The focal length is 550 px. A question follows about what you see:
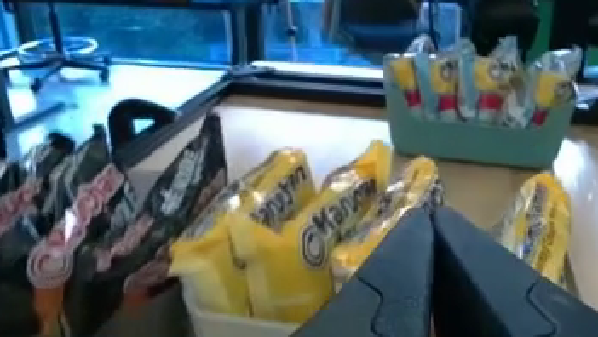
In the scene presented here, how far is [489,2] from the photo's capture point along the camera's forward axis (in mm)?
622

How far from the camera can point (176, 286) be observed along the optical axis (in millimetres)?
287

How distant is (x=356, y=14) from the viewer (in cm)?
306.2

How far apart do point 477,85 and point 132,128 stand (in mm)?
398

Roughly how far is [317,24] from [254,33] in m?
1.109

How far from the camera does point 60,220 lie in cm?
32.3

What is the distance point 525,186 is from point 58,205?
0.265m

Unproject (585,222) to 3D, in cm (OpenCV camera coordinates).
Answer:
(25.5, 4.9, 46.6)

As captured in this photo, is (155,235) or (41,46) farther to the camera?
(41,46)

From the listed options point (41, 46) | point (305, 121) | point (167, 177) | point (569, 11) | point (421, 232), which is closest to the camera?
point (421, 232)

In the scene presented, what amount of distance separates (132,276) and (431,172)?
17.1 centimetres

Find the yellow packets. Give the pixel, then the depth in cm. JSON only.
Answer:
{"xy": [302, 220], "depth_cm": 28.6}

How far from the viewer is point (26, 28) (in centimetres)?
389.1

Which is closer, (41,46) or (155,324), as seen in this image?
(155,324)

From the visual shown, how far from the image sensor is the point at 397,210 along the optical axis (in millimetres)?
285

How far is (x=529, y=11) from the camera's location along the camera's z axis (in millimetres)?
627

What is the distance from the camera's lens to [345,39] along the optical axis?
10.286 ft

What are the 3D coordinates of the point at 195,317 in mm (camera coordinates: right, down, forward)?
(-47, 69, 273)
